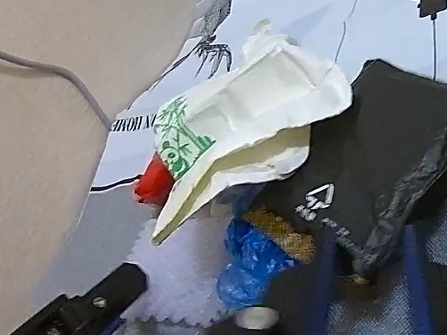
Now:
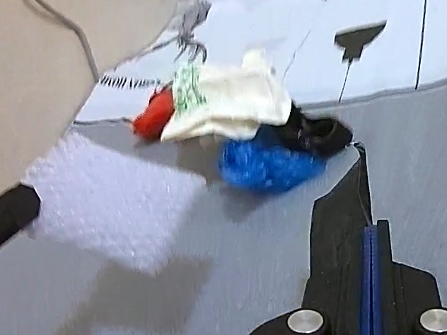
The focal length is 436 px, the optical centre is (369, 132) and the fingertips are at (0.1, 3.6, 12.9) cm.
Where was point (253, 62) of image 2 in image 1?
[260, 43]
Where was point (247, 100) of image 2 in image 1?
[271, 103]
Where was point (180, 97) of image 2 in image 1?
[168, 153]
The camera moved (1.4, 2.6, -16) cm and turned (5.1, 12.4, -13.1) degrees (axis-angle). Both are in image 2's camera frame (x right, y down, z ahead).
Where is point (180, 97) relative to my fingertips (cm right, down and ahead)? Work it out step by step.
Match in image 1: (168, 153)
Lens distortion: noticeable, but triangulation still works here
Without the rotation = (168, 153) rotated by (-5.1, -12.4, 13.1) degrees = (34, 133)
Disparity in x = 34 - 180 = -146 px
Pixels from centre = 34 - 369 = -335 px
Depth = (focal length * move right - pixels from centre * move ahead) / disparity = (436 * 1.4 - (-335) * (-16)) / (-146) = (610.4 - 5360) / (-146) = -4749.6 / (-146) = 32.5 cm
Right of the camera: about -15.1 cm
Down from the camera: about -2.8 cm
Offset = (right, down, depth) - fingertips = (-15.1, -2.8, 32.5) - (0.1, 3.6, 12.9) = (-15.2, -6.4, 19.6) cm
Between the fingers? no
